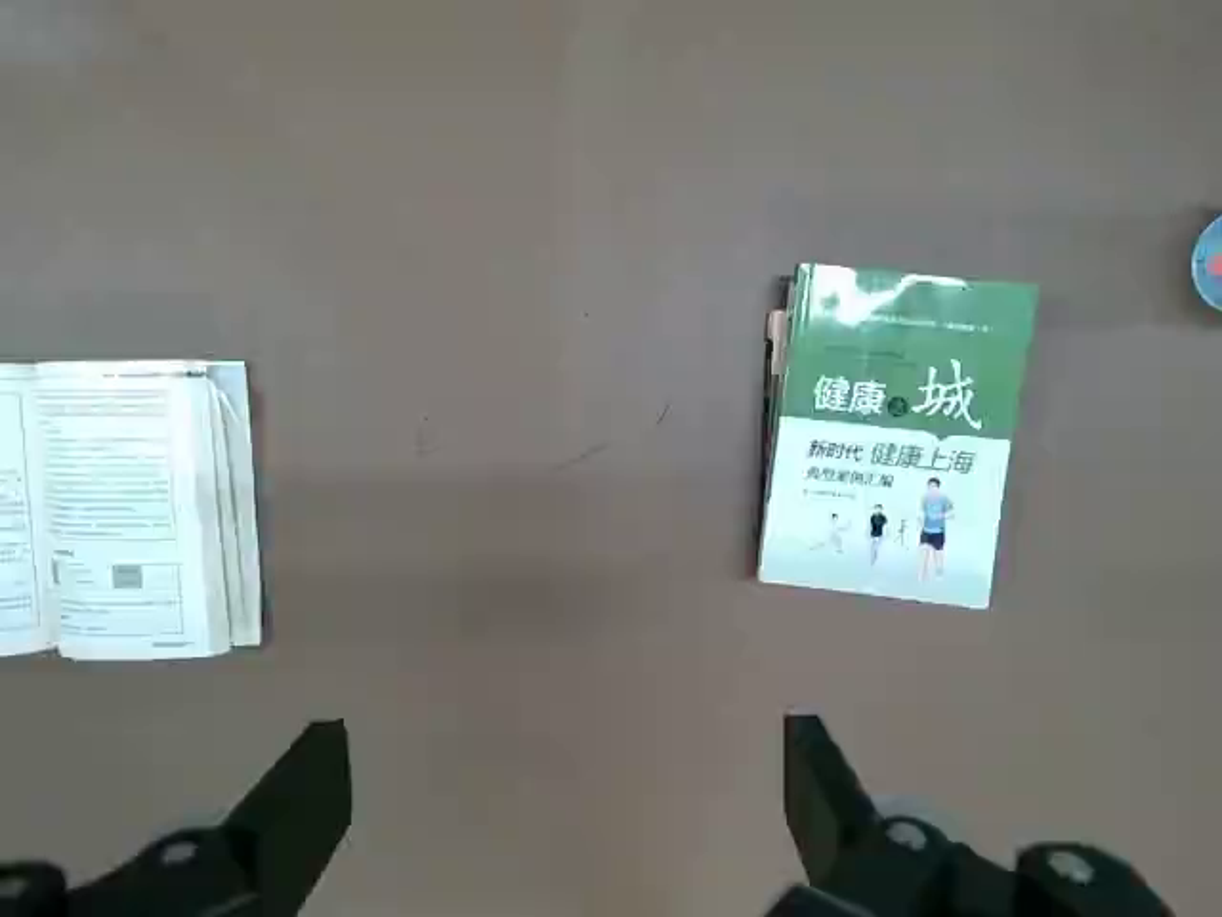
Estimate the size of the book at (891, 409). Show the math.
True size ≈ 23.8 cm
Edges: (868, 592), (908, 274)
Apparent size = sqrt((908 - 868)^2 + (592 - 274)^2) = 321 px
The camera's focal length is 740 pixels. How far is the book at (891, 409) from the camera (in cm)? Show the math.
Depth = focal length * true size / apparent size = 740 * 23.8 / 321 = 54.9 cm
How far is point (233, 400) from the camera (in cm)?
60.1
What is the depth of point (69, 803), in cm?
65.1
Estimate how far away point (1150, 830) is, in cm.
60.7
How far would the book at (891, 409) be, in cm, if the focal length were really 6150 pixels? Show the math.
Depth = focal length * true size / apparent size = 6150 * 23.8 / 321 = 456.0 cm
